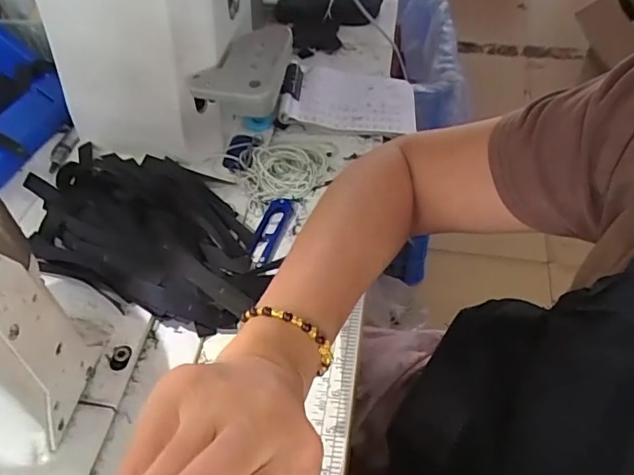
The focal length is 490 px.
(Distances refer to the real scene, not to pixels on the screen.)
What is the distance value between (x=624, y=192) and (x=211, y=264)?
294 mm

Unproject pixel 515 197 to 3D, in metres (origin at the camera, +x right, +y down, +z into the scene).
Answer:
(0.123, -0.025, 0.298)

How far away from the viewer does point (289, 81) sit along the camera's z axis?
531mm

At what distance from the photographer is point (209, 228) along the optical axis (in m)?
0.417

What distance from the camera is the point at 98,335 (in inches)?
13.90

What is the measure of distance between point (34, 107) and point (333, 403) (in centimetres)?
41.9

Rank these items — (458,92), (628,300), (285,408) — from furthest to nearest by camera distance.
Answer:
(458,92)
(628,300)
(285,408)

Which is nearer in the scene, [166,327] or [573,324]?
[573,324]

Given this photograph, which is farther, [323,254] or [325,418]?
[325,418]

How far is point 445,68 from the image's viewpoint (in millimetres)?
891

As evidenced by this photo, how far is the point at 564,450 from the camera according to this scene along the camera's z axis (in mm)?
250

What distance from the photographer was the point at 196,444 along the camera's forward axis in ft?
0.509

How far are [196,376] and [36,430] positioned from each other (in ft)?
0.578

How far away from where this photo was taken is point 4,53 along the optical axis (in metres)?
0.513

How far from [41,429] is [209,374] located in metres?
0.175

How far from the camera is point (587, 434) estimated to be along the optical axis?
0.762 feet

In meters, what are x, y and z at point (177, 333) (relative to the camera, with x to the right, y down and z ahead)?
(-0.104, 0.073, 0.372)

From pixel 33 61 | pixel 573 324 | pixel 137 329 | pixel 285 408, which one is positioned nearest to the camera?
pixel 285 408

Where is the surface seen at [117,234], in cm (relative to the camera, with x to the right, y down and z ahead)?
(-15.7, -0.2, 39.6)

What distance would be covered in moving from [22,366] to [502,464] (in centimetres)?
30.2

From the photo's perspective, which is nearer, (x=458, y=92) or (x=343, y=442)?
(x=343, y=442)

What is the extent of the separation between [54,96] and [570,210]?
481 mm

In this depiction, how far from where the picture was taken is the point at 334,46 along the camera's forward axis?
63.0cm
